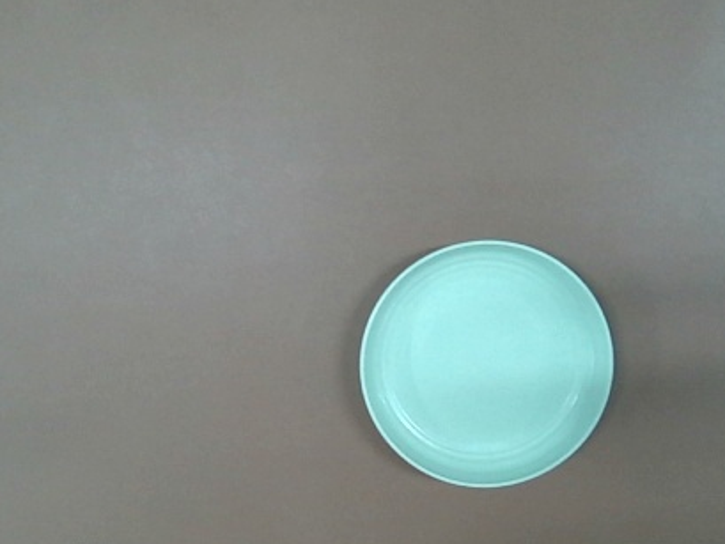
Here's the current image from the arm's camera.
I need the width of the mint green plate at pixel <486, 367>. (in millimetres)
199 mm
Depth estimate for the mint green plate at pixel <486, 367>, please. (in millimetres)
565 mm
